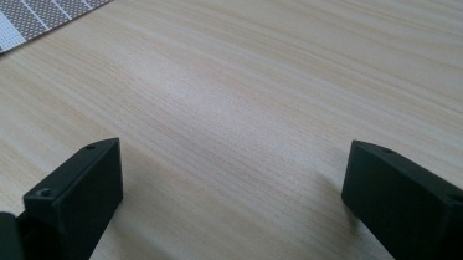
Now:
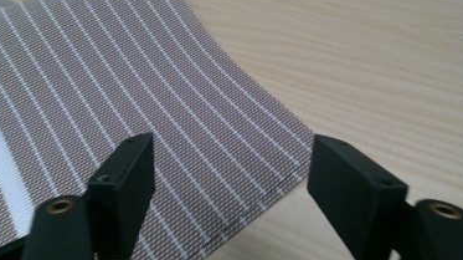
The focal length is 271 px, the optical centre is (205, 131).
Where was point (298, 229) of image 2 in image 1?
[396, 75]
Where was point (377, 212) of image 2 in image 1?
on the gripper
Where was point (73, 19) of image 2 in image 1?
out of view
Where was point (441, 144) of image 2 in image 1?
out of view
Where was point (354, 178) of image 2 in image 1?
on the gripper
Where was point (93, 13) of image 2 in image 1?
out of view
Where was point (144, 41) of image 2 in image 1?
out of view
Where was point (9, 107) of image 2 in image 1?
out of view
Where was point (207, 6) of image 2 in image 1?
out of view
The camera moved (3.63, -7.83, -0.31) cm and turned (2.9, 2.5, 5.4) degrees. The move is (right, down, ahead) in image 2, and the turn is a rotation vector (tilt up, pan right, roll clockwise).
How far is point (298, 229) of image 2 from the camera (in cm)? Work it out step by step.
In image 1: (396, 75)
Lens distortion: small
With the camera's turn undone = (396, 75) rotated by (-2.9, -2.5, -5.4) degrees = (372, 74)
Disparity in y = 74 - 229 = -155 px
Pixels from centre = 74 - 131 = -57 px
Depth = (focal length * move down - pixels from centre * move ahead) / disparity = (271 * (-7.83) - (-57) * (-0.31)) / (-155) = (-2121.93 - 17.67) / (-155) = -2139.6 / (-155) = 13.8 cm
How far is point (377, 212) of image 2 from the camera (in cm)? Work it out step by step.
In image 1: it moves with the camera, so can't triangulate
Estimated depth ≈ 6.7 cm
